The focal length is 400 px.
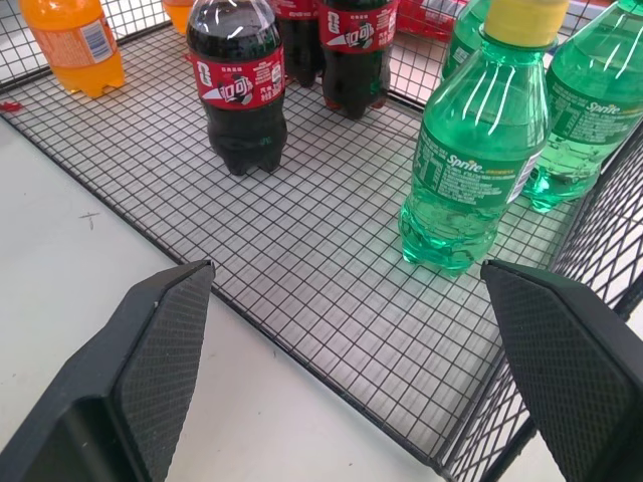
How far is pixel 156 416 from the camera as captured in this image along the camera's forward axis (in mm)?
67

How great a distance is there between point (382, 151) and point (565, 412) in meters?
0.295

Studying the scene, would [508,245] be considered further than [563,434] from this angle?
Yes

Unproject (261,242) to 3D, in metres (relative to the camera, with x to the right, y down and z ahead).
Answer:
(-0.037, 0.003, 0.281)

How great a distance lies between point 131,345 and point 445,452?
0.190 m

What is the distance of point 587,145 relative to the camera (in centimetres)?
25.5

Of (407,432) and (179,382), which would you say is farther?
(407,432)

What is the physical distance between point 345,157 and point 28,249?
0.245m

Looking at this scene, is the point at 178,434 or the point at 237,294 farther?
the point at 237,294

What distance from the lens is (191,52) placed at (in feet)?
0.826

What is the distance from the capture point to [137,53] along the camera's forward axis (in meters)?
0.433

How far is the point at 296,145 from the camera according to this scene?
0.348m

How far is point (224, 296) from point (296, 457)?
4.03 inches

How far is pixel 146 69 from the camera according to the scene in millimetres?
414

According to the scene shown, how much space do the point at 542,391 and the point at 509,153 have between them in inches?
5.74

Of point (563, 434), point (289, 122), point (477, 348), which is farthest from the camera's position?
point (289, 122)

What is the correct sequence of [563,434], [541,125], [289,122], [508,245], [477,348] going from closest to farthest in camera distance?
[563,434] < [541,125] < [477,348] < [508,245] < [289,122]

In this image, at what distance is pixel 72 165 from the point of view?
1.049 ft

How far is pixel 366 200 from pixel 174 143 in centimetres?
17.4

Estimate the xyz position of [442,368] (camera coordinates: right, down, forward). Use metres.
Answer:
(0.074, 0.075, 0.229)

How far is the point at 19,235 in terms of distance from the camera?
0.907ft

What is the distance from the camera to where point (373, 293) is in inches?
10.17

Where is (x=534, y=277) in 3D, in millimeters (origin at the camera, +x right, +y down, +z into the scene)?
(45, 8, 81)
